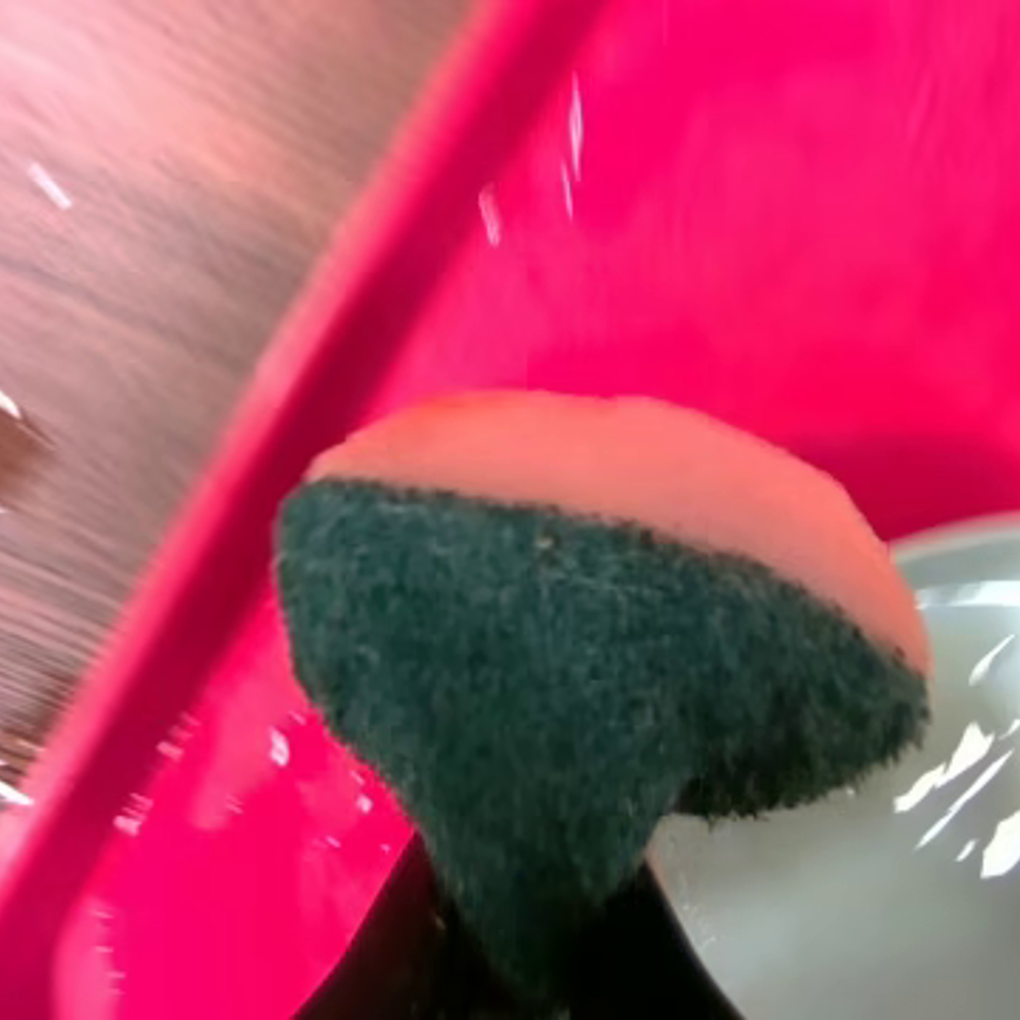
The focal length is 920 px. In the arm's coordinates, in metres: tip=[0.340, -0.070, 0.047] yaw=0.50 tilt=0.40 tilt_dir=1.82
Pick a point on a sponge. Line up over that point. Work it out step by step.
Sponge: pixel (585, 653)
Going straight down, the gripper lands at: (520, 837)
Error right in the image ≈ 0.003 m
Error up in the image ≈ 0.024 m
Image right, in the arm's axes = (cos(yaw), sin(yaw)) = (cos(0.50), sin(0.50)) = (0.878, 0.479)
Image up, in the arm's axes = (-sin(yaw), cos(yaw)) = (-0.479, 0.878)
Move = error right × image right + error up × image up = 0.003 × (0.878, 0.479) + 0.024 × (-0.479, 0.878) = (-0.009, 0.023) m
Goal = tip + move = (0.340, -0.070) + (-0.009, 0.023) = (0.331, -0.047) m
Length of the move = √((-0.009)² + 0.023²) = 0.025 m
Lined up to begin with (within 0.02 m)? 0.025 ≥ 0.02, so no
